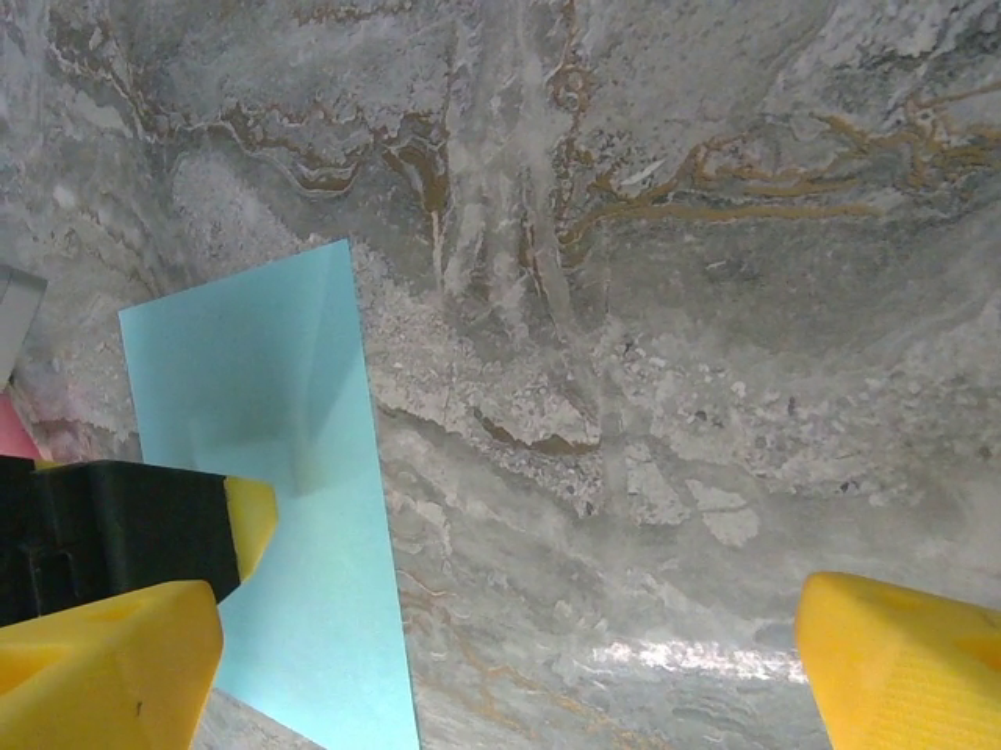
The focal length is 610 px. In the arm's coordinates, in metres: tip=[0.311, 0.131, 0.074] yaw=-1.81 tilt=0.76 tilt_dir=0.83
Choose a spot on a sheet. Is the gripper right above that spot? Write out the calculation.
Sheet: pixel (266, 469)
Going straight down, the gripper lands at: (675, 506)
Error right in the image ≈ -0.174 m
Error up in the image ≈ -0.017 m (measured in the arm's xy plane; from this camera angle, the point appears above the landing spot)
Image right, in the arm's axes = (cos(yaw), sin(yaw)) = (cos(-1.81), sin(-1.81)) = (-0.237, -0.972)
Image up, in the arm's axes = (-sin(yaw), cos(yaw)) = (0.972, -0.237)
Move = error right × image right + error up × image up = -0.174 × (-0.237, -0.972) + (-0.017) × (0.972, -0.237) = (0.025, 0.173) m
New position = tip + move = (0.311, 0.131) + (0.025, 0.173) = (0.336, 0.304) m
Distance to move = √(0.025² + 0.173²) = 0.175 m
Lined up (within 0.02 m)? 0.175 ≥ 0.02, so no
